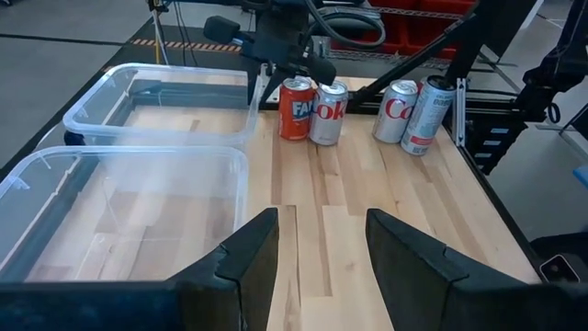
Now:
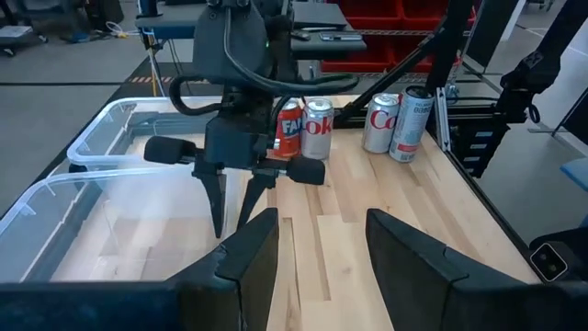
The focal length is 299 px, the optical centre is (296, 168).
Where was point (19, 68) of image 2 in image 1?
[15, 19]
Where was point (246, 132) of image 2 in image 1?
moved
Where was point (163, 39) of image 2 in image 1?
[169, 1]
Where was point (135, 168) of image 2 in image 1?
[136, 143]
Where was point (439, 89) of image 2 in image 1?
[460, 80]
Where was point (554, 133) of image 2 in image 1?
[562, 132]
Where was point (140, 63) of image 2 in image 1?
[142, 25]
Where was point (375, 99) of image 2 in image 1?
[392, 86]
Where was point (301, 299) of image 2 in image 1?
[302, 293]
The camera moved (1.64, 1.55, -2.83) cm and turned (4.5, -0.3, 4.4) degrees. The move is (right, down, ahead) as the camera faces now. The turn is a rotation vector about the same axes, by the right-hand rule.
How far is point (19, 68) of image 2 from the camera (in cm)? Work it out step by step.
Match in image 1: (15, 19)
Lens distortion: small
Corrected for the turn = (15, 19) rotated by (-4.5, 0.3, -4.4) degrees = (18, 69)
Shift in x = 18 - 19 = -1 px, too small to triangulate
Depth ≈ 315.5 cm
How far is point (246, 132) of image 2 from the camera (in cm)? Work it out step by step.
Match in image 1: it moved, so can't triangulate
Depth ≈ 26.3 cm
